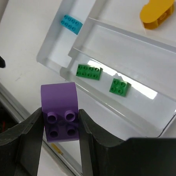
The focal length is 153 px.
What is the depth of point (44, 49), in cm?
45.7
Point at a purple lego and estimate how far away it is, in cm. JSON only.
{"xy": [58, 97], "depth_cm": 13.2}
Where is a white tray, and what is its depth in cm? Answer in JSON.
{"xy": [67, 70], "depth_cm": 42.4}
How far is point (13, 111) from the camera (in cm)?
54.7
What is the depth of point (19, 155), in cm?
6.9
